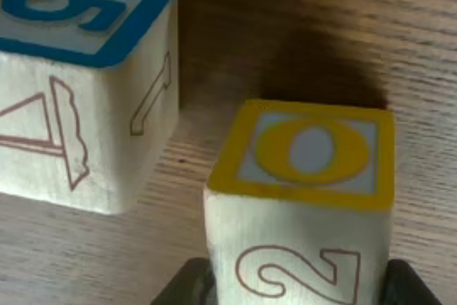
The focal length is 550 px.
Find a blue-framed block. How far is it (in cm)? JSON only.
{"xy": [114, 53], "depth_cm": 8.0}
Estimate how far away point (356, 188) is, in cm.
8.6
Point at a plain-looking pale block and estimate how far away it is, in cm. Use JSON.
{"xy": [302, 180], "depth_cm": 8.7}
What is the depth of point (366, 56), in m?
0.103
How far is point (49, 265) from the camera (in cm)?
15.7
